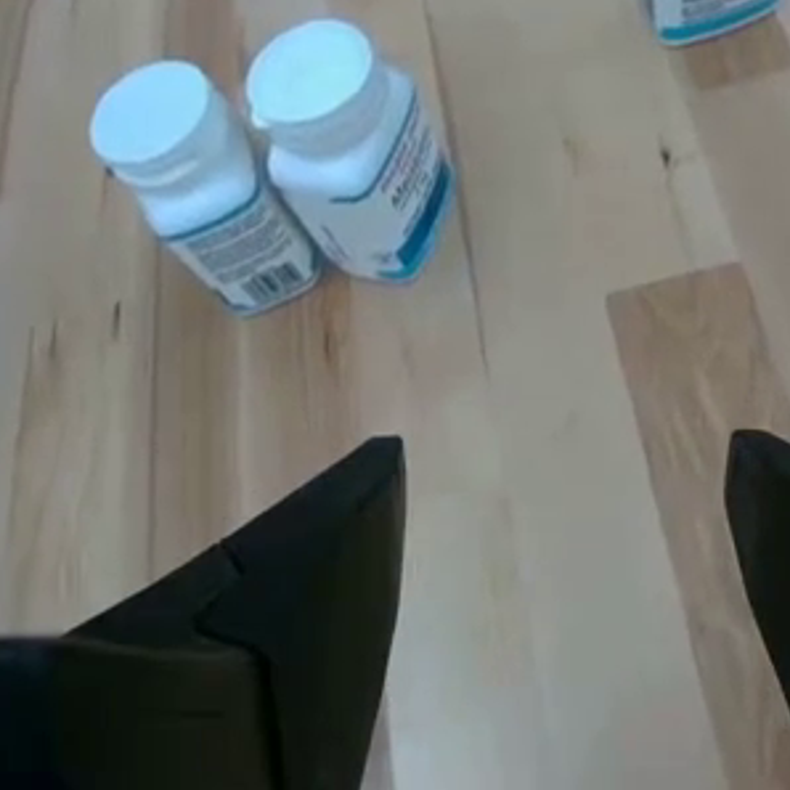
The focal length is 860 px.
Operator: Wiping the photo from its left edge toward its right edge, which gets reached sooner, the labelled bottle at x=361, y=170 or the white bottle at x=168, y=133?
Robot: The white bottle
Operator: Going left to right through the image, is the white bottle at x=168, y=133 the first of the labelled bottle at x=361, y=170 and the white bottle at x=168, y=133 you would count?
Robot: Yes
